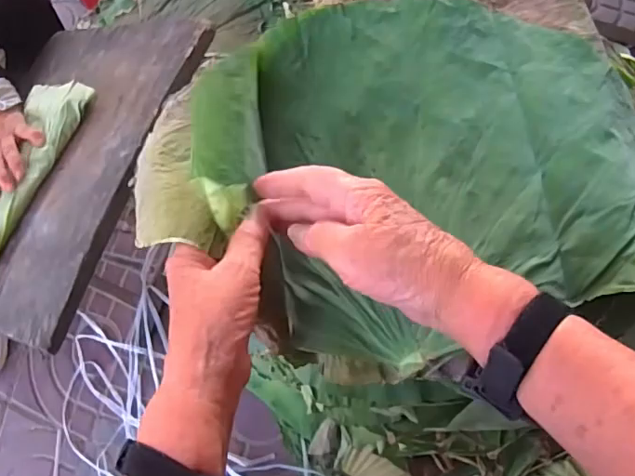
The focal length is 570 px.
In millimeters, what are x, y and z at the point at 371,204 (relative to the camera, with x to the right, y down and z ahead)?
(30, -19, 325)

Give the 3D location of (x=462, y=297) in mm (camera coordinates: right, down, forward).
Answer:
(75, 30, 289)

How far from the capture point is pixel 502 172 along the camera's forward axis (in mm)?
404

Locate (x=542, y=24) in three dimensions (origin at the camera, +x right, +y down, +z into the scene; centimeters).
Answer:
(19.4, -19.7, 45.8)

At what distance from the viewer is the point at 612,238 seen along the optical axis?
1.196 feet

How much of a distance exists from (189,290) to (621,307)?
0.330 meters

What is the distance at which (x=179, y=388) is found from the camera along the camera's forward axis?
306mm

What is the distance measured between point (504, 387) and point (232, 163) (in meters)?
0.240

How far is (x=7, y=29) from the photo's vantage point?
28.50 inches

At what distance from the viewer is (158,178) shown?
1.356 ft

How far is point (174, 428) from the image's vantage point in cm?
29.2

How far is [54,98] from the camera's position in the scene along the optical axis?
67.6 centimetres

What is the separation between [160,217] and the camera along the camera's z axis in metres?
0.388

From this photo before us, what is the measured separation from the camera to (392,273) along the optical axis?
11.93 inches
